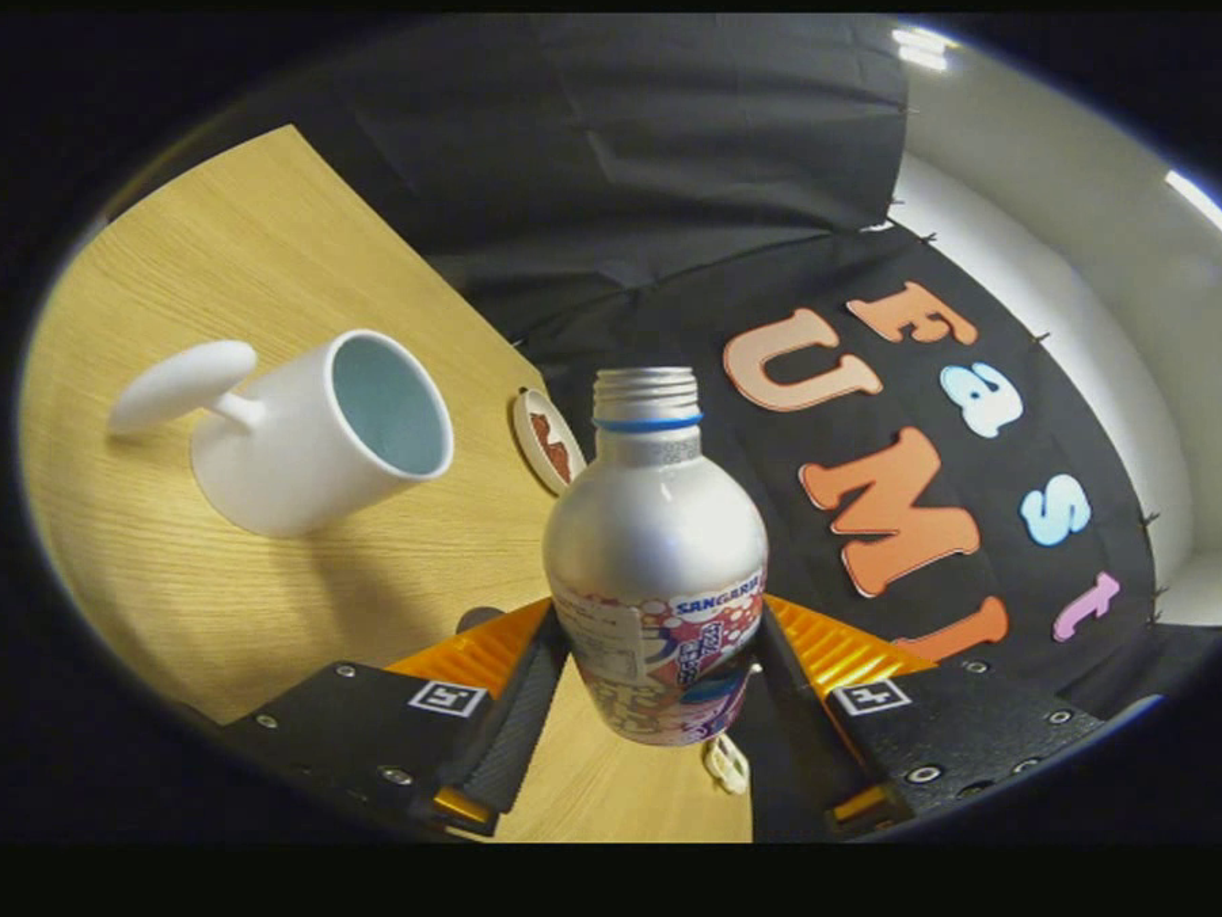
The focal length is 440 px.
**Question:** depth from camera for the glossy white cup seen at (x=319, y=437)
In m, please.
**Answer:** about 0.118 metres

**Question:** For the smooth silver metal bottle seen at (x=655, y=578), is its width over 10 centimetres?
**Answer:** no

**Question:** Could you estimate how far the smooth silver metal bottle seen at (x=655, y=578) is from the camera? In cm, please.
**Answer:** about 10.1 centimetres

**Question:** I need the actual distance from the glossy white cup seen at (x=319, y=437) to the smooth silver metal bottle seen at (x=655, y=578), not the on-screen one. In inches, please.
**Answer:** about 4.7 inches

